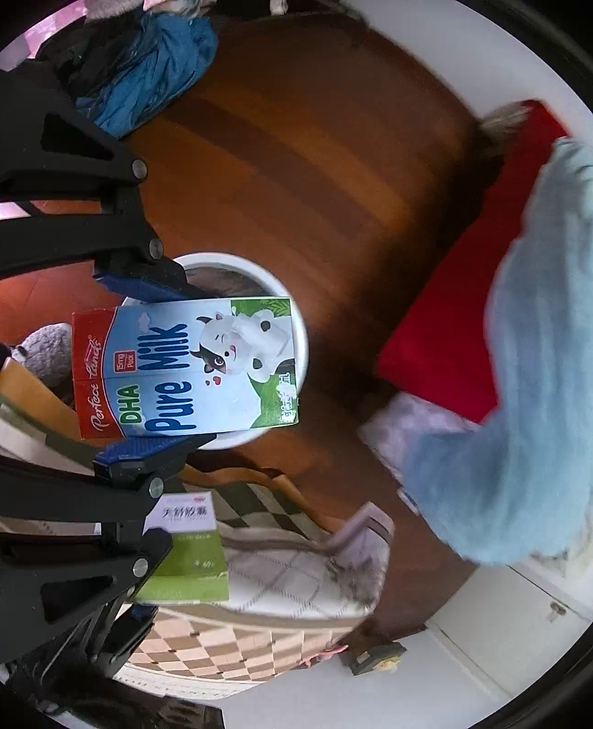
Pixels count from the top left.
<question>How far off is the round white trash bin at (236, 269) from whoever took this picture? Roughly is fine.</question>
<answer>Its depth is about 33 cm.</answer>
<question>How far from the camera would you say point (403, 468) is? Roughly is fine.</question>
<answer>Around 38 cm.</answer>
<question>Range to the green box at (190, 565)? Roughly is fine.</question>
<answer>It's 13 cm away.</answer>
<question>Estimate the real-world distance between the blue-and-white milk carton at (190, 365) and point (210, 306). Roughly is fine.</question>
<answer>Somewhere around 2 cm.</answer>
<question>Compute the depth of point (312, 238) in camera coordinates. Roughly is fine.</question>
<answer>Maybe 63 cm.</answer>
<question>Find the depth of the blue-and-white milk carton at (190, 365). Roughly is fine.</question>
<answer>The blue-and-white milk carton at (190, 365) sits about 9 cm away.</answer>
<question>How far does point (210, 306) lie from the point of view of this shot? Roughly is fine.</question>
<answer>Its depth is about 9 cm.</answer>
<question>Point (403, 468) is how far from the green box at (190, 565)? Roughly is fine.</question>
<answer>About 34 cm, straight-line.</answer>
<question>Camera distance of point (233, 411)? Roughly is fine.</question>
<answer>I'd estimate 10 cm.</answer>
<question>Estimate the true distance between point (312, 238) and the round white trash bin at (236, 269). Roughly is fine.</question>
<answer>I'd say 38 cm.</answer>
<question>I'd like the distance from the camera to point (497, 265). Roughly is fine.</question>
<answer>I'd say 43 cm.</answer>
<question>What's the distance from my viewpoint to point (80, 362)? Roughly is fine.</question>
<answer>Around 8 cm.</answer>
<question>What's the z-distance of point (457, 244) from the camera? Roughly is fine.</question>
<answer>Looks like 60 cm.</answer>
